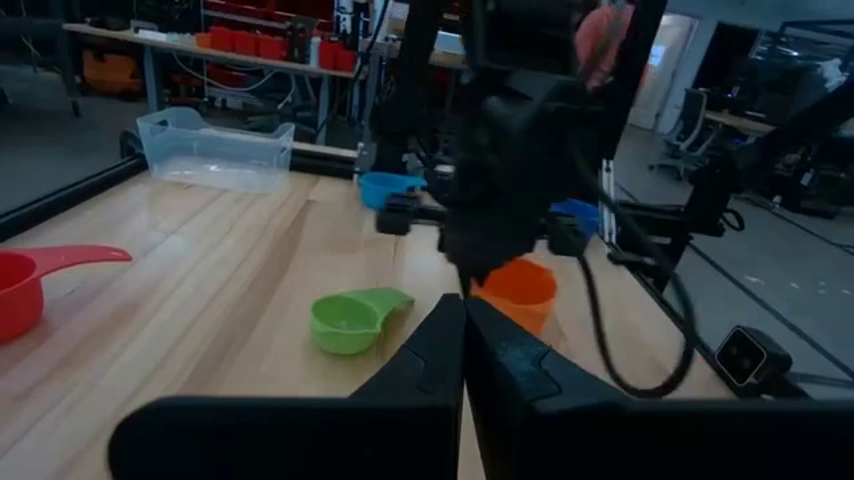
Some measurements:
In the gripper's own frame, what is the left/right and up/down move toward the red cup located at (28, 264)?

To center the red cup located at (28, 264) on the tool axis, the gripper moves 33 cm left and 7 cm down.

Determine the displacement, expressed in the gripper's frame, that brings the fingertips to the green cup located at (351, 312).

The hand-frame displacement from the fingertips to the green cup located at (351, 312) is 8 cm left, 13 cm down and 24 cm forward.

